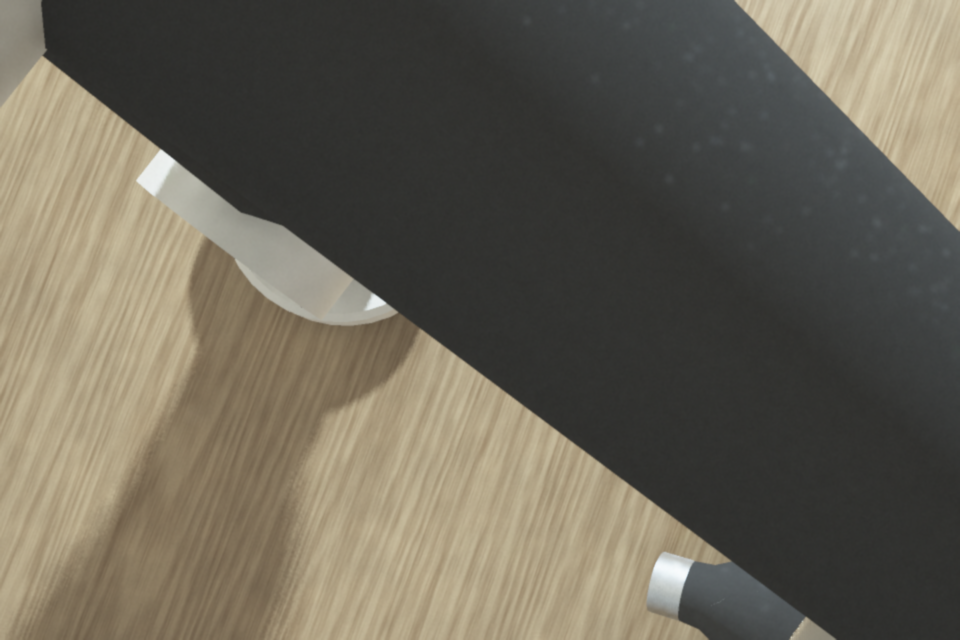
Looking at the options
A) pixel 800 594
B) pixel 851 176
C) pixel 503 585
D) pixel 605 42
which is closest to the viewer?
pixel 605 42

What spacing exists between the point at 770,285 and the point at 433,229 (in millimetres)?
49

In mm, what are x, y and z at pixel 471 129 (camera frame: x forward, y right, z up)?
(154, -1, 25)

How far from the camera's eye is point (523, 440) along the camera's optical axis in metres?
0.636

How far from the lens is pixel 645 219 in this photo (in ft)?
0.534

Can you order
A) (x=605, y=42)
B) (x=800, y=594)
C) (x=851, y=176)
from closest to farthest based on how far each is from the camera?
1. (x=605, y=42)
2. (x=851, y=176)
3. (x=800, y=594)

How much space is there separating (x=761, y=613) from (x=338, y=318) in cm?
25.0

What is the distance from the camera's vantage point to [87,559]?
632 mm

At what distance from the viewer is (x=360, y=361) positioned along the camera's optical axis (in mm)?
639

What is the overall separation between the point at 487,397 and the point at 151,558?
0.197 m

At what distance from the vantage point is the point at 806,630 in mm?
257

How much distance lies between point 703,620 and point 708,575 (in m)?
0.021

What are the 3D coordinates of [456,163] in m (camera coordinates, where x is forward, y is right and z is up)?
(0.156, -0.003, 0.021)

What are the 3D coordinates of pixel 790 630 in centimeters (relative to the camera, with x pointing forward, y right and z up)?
(52.5, 13.7, -13.7)

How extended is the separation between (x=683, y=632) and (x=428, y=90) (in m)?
0.528

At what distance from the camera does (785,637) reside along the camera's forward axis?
0.526m

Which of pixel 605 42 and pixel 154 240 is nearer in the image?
pixel 605 42

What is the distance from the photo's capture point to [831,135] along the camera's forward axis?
18.0 centimetres

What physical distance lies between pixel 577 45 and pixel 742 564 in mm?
109

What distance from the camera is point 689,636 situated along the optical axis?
629mm

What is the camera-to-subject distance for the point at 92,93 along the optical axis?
27.4cm

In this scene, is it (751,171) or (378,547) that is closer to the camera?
(751,171)

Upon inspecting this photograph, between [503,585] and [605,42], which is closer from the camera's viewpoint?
[605,42]
